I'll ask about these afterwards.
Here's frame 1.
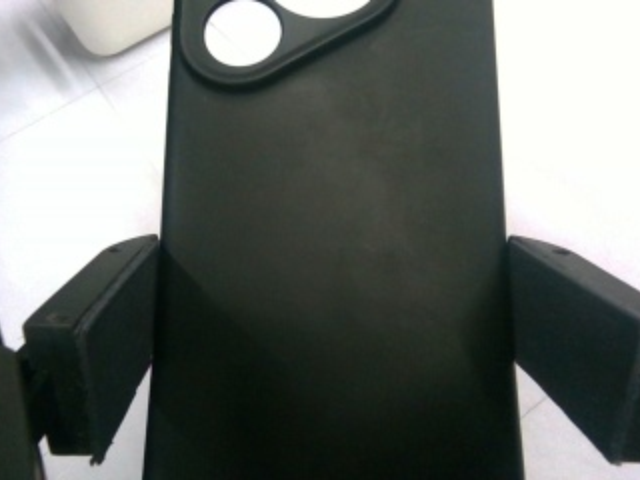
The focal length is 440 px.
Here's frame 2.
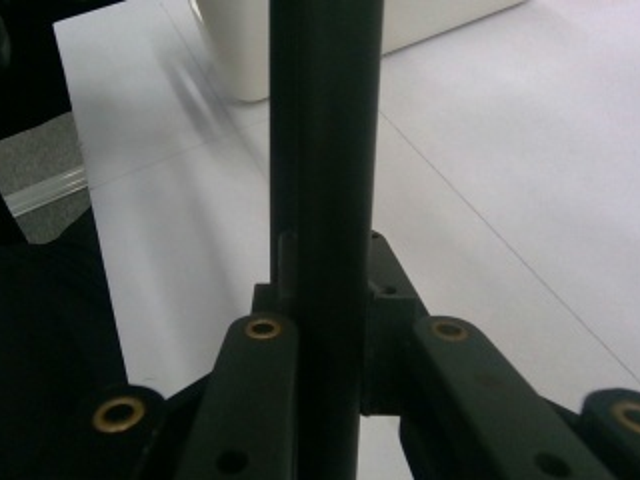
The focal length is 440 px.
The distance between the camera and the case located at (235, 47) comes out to 0.27 metres.
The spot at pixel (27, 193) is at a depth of 1.28 metres.
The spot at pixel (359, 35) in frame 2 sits 0.07 metres from the camera.
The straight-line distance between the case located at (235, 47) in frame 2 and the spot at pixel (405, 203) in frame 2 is 0.15 metres.
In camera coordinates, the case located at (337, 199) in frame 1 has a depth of 0.08 metres.
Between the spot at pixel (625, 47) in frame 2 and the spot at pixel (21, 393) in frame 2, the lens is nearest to the spot at pixel (21, 393) in frame 2.
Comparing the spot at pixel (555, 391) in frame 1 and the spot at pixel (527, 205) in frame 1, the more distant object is the spot at pixel (527, 205) in frame 1.
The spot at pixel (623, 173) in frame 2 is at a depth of 0.25 metres.
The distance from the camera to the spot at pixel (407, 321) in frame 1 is 0.08 metres.
